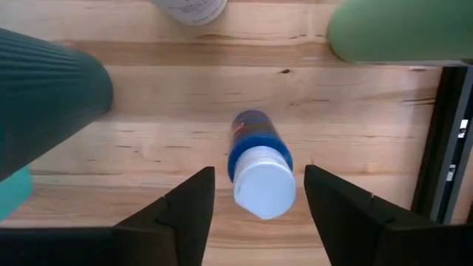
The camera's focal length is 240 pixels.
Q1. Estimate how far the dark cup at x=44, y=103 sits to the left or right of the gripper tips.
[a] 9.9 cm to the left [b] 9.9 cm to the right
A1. a

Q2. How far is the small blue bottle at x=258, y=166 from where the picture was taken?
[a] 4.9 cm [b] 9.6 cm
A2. b

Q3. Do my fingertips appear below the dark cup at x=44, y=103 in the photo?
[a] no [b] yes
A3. b

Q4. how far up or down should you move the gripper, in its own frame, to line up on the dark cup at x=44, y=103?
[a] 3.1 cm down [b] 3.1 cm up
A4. b

